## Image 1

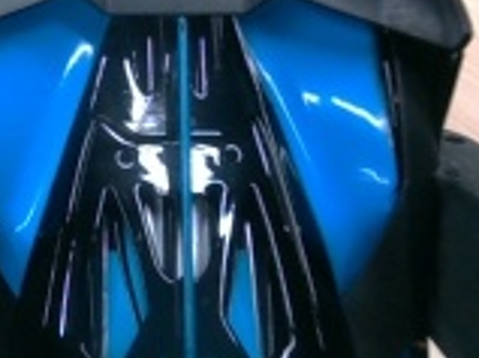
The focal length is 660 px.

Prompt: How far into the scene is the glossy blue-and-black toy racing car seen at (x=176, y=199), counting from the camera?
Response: The camera is 8.0cm from the glossy blue-and-black toy racing car seen at (x=176, y=199).

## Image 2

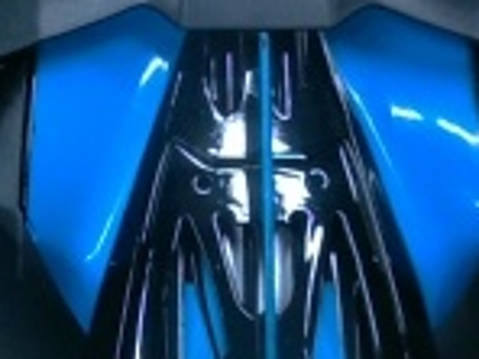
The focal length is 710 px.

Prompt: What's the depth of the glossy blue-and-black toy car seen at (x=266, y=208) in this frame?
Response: 8.0cm or so.

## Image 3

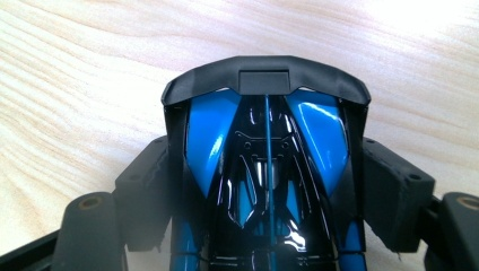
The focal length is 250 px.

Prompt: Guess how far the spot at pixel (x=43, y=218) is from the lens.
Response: It's roughly 11.4cm from the lens.

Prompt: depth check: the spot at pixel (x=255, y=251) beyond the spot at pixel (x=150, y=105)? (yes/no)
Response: No.

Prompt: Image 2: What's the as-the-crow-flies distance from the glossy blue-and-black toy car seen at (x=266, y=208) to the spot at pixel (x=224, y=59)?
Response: I get 1.8cm.

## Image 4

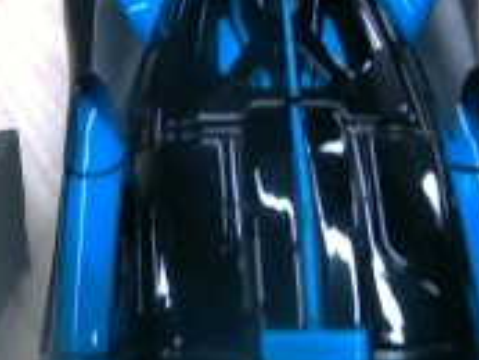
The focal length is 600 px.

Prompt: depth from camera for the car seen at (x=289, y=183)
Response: 6.6cm or so.

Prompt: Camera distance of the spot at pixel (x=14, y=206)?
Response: 8.4cm, roughly.

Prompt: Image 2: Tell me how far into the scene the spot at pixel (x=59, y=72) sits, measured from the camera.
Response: The camera is 7.7cm from the spot at pixel (x=59, y=72).

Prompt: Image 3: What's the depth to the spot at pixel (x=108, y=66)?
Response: 13.8cm, roughly.

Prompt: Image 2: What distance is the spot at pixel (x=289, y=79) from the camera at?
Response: It's 8.0cm away.

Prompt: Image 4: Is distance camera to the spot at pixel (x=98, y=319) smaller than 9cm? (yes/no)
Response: Yes.

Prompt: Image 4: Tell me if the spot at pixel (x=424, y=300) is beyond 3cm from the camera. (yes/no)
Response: Yes.

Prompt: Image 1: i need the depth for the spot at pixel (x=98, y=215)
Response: Estimated at 7.9cm.

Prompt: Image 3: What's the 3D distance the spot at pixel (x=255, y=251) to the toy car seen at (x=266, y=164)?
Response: I'd say 2.6cm.

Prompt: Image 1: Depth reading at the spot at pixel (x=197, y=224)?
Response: The camera is 8.0cm from the spot at pixel (x=197, y=224).

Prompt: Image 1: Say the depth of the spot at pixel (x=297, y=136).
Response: Roughly 8.1cm from the viewpoint.

